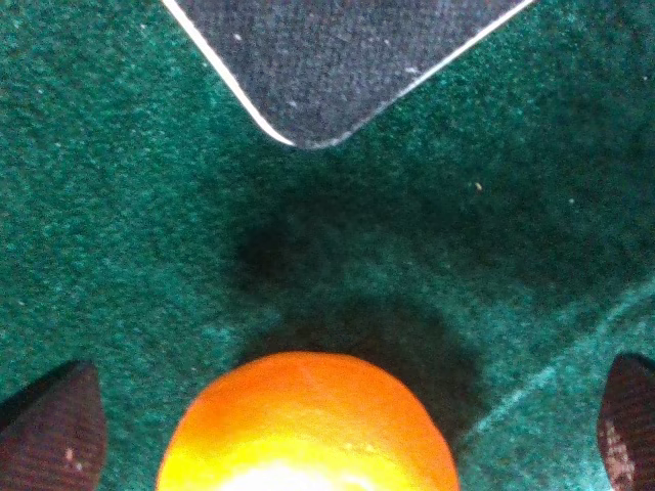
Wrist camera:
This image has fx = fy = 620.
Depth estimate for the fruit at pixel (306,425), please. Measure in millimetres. Approximately 133 millimetres.
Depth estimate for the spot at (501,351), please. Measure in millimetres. Approximately 183 millimetres.
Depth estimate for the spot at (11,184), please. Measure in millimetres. Approximately 154 millimetres.
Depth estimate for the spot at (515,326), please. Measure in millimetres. Approximately 180 millimetres.
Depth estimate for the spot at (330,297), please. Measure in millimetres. Approximately 172 millimetres.
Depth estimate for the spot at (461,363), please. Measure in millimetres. Approximately 184 millimetres.
